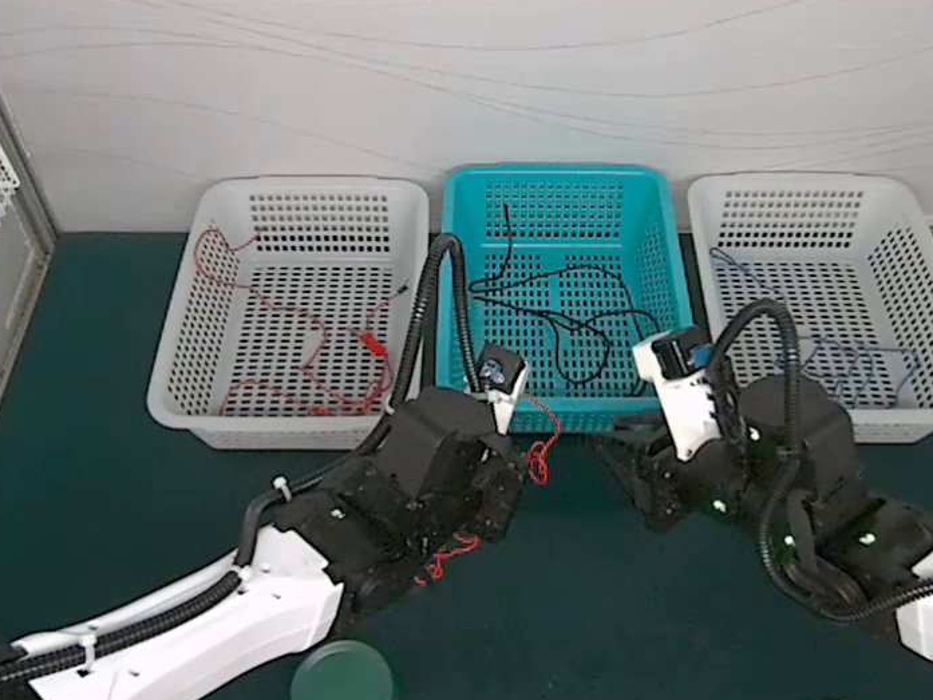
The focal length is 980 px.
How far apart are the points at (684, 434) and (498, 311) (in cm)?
47.6
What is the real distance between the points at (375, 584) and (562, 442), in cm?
29.5
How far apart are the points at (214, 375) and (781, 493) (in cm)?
66.9
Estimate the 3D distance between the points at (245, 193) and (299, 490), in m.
0.598
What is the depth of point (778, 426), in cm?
61.9
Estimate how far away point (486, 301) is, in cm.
117.8
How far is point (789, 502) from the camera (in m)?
0.631
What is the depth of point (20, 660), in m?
0.455
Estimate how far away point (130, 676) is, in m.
0.473
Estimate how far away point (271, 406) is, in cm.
106.9
